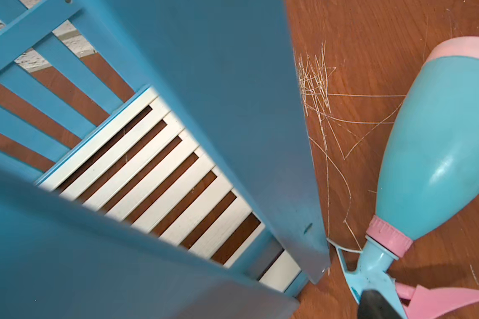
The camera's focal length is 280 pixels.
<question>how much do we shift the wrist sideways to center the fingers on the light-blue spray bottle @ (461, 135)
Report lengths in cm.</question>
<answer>right 12.2 cm</answer>
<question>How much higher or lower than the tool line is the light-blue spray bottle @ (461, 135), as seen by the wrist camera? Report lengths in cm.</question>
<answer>up 1.1 cm</answer>
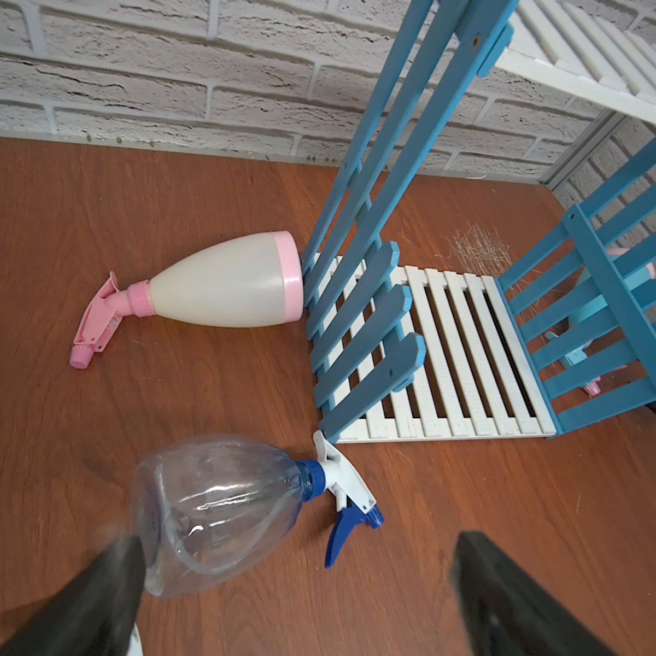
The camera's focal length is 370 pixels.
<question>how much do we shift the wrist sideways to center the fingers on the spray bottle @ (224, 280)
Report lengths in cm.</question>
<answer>left 6.9 cm</answer>
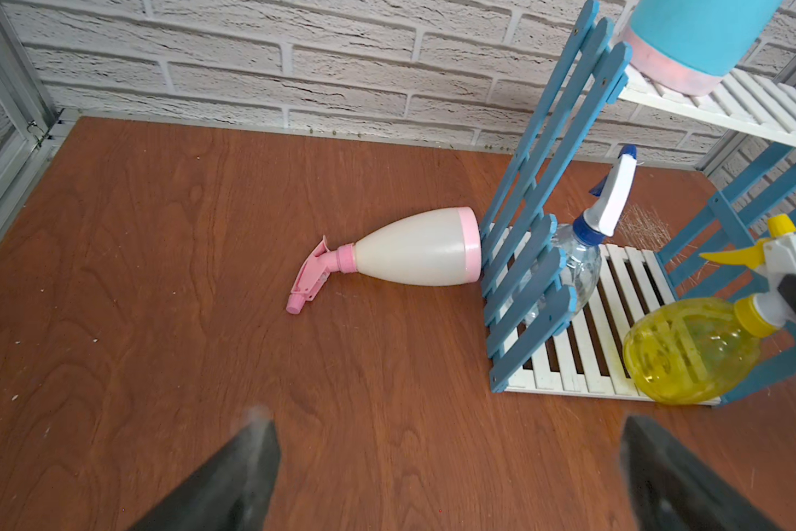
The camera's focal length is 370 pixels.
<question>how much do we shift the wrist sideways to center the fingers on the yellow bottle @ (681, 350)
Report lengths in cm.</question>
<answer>right 21.7 cm</answer>
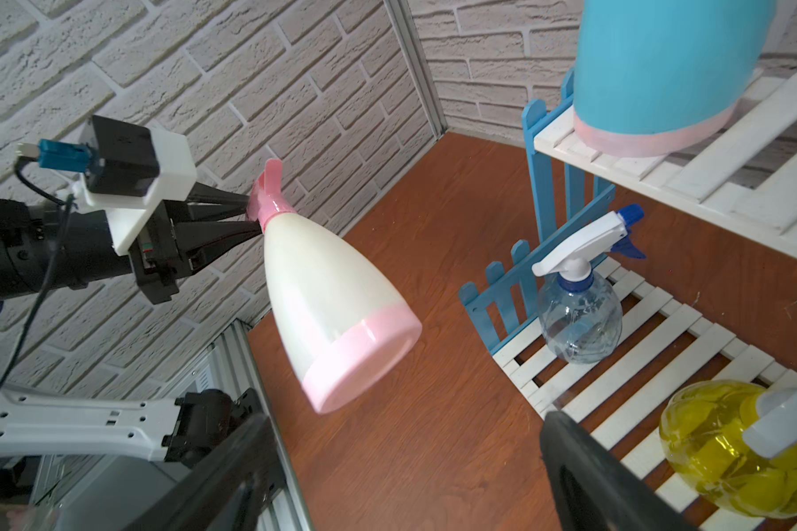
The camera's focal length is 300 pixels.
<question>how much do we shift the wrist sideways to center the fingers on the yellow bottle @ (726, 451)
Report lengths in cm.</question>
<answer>right 23.8 cm</answer>
